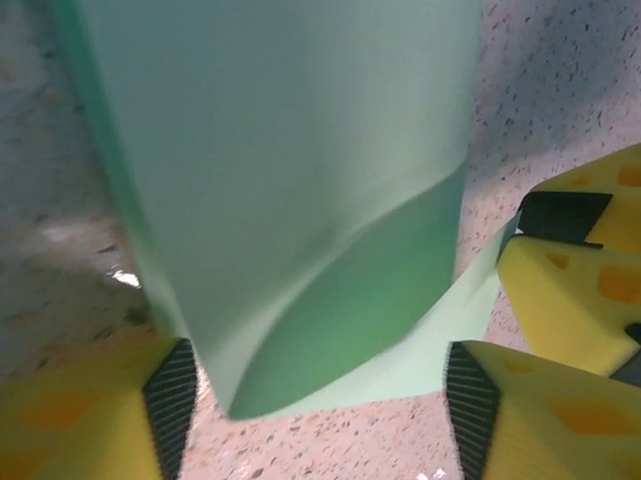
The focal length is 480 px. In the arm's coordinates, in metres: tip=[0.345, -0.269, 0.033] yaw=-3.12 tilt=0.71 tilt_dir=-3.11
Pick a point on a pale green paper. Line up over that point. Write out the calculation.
Pale green paper: at (274, 47)
Where the gripper would land: (259, 304)
Error right in the image: about 0.006 m
Error up in the image: about 0.056 m
Image right, in the arm's axes = (cos(yaw), sin(yaw)) = (cos(-3.12), sin(-3.12)) = (-1.000, -0.022)
Image up, in the arm's axes = (-sin(yaw), cos(yaw)) = (0.022, -1.000)
Move = error right * image right + error up * image up = 0.006 * (-1.000, -0.022) + 0.056 * (0.022, -1.000) = (-0.005, -0.056) m
New position = tip + move = (0.345, -0.269) + (-0.005, -0.056) = (0.340, -0.325) m
Distance to move = sqrt((-0.005)^2 + (-0.056)^2) = 0.056 m
Lined up before the move (within 0.02 m)? 0.056 >= 0.02, so no
